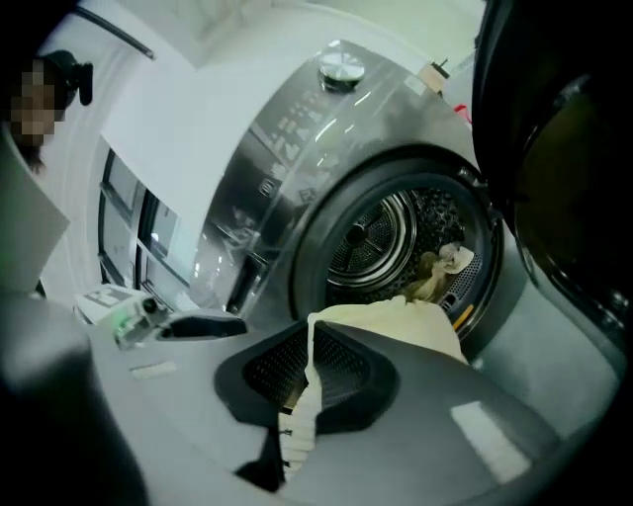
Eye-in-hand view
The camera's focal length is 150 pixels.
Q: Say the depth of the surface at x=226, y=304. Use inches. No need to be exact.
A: around 10 inches
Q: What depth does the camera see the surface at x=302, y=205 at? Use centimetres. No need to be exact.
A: around 18 centimetres
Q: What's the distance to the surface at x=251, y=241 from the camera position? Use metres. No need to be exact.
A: around 0.20 metres
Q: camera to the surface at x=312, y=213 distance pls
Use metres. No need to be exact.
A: around 0.19 metres
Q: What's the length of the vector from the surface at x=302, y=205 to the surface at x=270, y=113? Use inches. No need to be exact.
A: around 5 inches
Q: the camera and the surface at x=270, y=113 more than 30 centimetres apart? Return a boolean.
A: false
